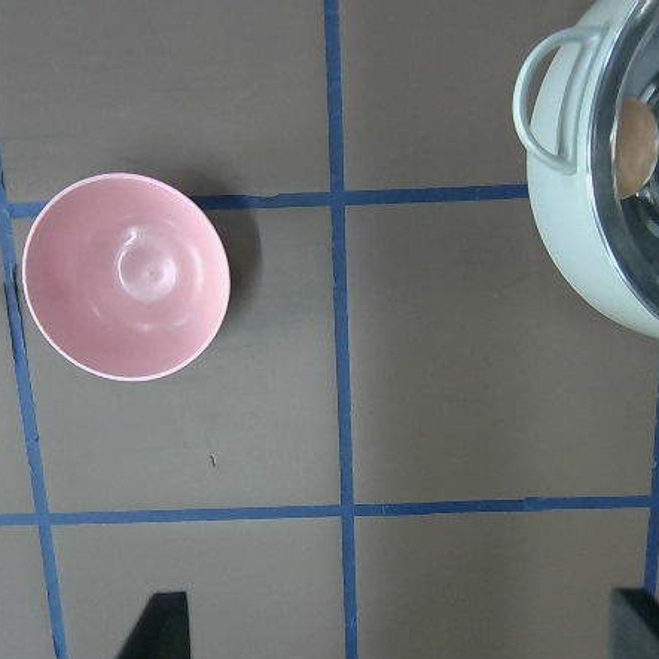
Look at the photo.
(1) what's the side-to-side gap from the fingers to the tan egg seen at (637, 134)
Solution: 0.16 m to the right
(2) What forward distance along the tool axis separates the fingertips from the tan egg seen at (637, 134)?
Solution: approximately 0.26 m
(3) Gripper vs the tan egg seen at (637, 134) in the camera picture: move up or move down to point straight at it?
Solution: up
